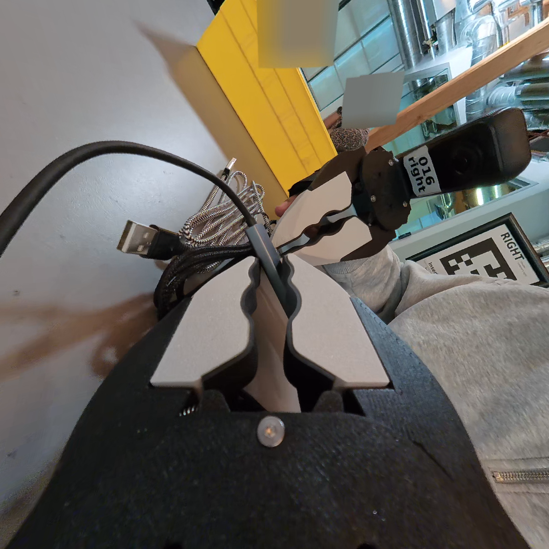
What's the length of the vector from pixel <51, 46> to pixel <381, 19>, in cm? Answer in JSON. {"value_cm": 733.1}
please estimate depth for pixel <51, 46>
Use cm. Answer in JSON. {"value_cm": 12.7}
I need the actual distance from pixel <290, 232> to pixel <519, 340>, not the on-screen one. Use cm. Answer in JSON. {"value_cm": 29.2}
